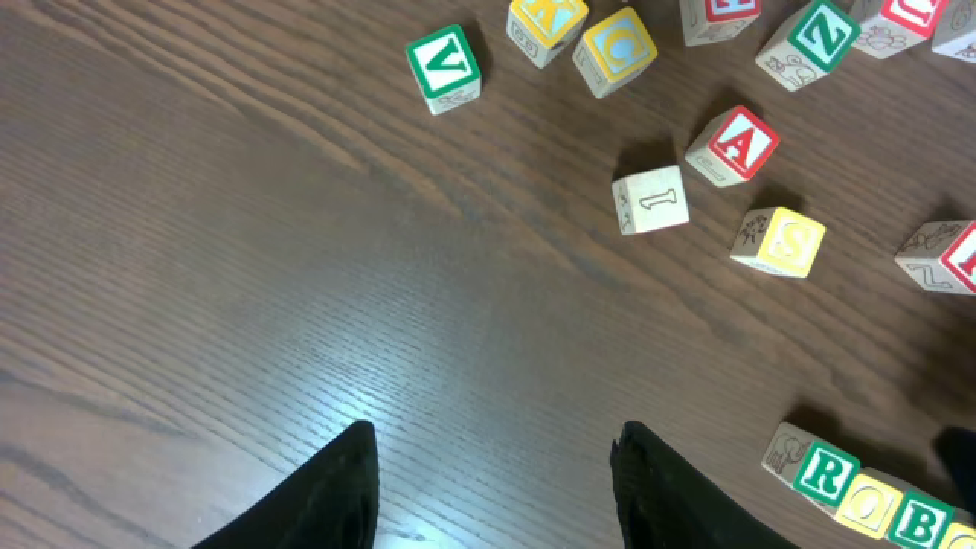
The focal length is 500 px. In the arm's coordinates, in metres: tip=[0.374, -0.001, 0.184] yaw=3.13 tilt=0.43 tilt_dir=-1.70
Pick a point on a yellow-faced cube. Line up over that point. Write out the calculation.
Yellow-faced cube: pixel (781, 237)
Spot straight below the gripper: (472, 323)
Error right in the picture ≈ 0.161 m
Error up in the picture ≈ 0.050 m
Picture right, in the arm's axes = (cos(yaw), sin(yaw)) = (cos(3.13), sin(3.13)) = (-1.000, 0.012)
Picture up, in the arm's axes = (-sin(yaw), cos(yaw)) = (-0.012, -1.000)
Move = error right * picture right + error up * picture up = 0.161 * (-1.000, 0.012) + 0.050 * (-0.012, -1.000) = (-0.162, -0.048) m
Goal = tip + move = (0.374, -0.001) + (-0.162, -0.048) = (0.212, -0.049) m
Length of the move = sqrt((-0.162)^2 + (-0.048)^2) = 0.169 m
Lined up before the move (within 0.02 m)? 0.169 >= 0.02, so no
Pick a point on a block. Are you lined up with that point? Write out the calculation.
Block: pixel (615, 54)
Spot straight below the gripper: (472, 323)
Error right in the picture ≈ 0.070 m
Error up in the picture ≈ 0.142 m
Picture right, in the arm's axes = (cos(yaw), sin(yaw)) = (cos(3.13), sin(3.13)) = (-1.000, 0.012)
Picture up, in the arm's axes = (-sin(yaw), cos(yaw)) = (-0.012, -1.000)
Move = error right * picture right + error up * picture up = 0.070 * (-1.000, 0.012) + 0.142 * (-0.012, -1.000) = (-0.072, -0.141) m
Goal = tip + move = (0.374, -0.001) + (-0.072, -0.141) = (0.302, -0.142) m
Length of the move = sqrt((-0.072)^2 + (-0.141)^2) = 0.158 m
Lined up (within 0.02 m)? 0.158 >= 0.02, so no
